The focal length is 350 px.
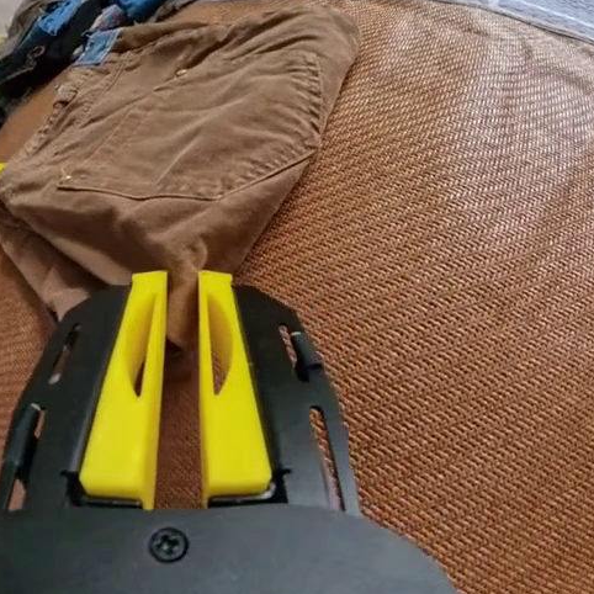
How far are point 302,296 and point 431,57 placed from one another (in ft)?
1.16

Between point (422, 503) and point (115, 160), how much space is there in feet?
1.40

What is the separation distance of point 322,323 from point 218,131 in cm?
21.5

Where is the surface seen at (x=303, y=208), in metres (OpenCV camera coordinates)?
(0.008, -0.079, 0.312)

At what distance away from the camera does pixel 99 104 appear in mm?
403

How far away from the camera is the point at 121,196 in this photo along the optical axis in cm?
30.1

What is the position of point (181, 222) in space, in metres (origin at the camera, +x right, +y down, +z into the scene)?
(-0.096, -0.064, 0.278)

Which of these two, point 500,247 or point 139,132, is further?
point 139,132

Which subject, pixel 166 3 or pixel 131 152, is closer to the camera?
pixel 131 152

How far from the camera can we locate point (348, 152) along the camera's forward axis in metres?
0.33

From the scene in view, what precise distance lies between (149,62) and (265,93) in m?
0.25

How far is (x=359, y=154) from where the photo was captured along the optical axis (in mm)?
324

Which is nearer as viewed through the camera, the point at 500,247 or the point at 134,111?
the point at 500,247

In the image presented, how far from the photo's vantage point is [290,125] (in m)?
0.32

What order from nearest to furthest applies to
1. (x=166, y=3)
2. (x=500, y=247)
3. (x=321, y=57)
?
(x=500, y=247) < (x=321, y=57) < (x=166, y=3)

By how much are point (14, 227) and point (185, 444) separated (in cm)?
41.8

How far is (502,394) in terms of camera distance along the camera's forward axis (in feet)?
0.71

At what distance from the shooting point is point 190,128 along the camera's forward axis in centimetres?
33.0

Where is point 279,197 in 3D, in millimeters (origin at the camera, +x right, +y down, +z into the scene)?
(-14, -87, 301)

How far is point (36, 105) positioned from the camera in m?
0.64

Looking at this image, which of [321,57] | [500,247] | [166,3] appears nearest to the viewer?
[500,247]

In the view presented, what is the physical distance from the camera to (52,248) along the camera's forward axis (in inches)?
13.49

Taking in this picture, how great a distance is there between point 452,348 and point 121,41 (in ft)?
2.10
